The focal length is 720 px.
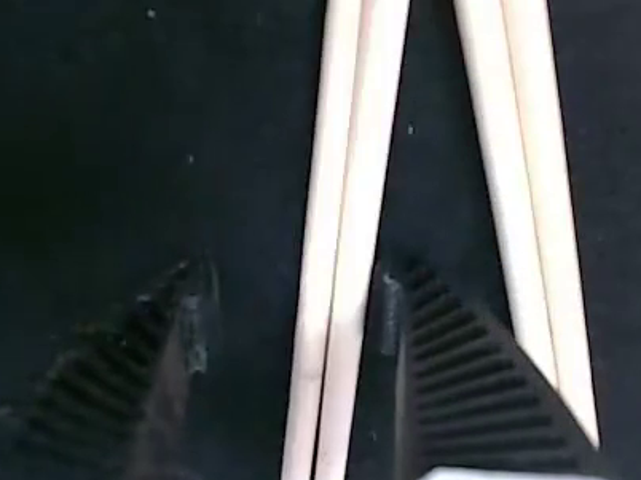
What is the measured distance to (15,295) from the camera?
4.90 inches

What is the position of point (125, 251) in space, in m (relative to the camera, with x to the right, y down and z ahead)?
(-0.033, 0.002, 0.121)

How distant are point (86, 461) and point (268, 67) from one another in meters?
0.06

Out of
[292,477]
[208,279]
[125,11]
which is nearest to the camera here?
[125,11]

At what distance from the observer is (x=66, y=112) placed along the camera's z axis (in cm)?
10.7

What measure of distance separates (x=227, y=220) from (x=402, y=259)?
0.03 metres

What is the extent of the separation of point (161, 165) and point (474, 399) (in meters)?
0.06

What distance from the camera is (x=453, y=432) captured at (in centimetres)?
9.1

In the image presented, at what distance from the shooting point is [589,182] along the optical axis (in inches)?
4.64

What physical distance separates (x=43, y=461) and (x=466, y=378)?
5.4 cm

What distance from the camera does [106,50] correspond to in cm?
10.2

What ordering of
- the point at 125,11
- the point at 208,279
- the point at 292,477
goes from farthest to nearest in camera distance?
the point at 292,477 → the point at 208,279 → the point at 125,11

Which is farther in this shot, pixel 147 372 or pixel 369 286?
pixel 369 286

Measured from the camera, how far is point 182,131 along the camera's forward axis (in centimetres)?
10.9

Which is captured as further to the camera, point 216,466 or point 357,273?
point 216,466

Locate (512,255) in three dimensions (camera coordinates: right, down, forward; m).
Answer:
(0.031, 0.002, 0.122)

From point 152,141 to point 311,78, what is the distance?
0.03 meters

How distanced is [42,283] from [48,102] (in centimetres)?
3.4

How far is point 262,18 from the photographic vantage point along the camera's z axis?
101 mm

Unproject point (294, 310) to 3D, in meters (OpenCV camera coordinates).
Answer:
(-0.005, 0.012, 0.129)

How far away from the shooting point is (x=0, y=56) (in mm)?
102

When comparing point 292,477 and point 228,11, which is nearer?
point 228,11

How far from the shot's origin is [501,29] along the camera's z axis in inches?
4.04
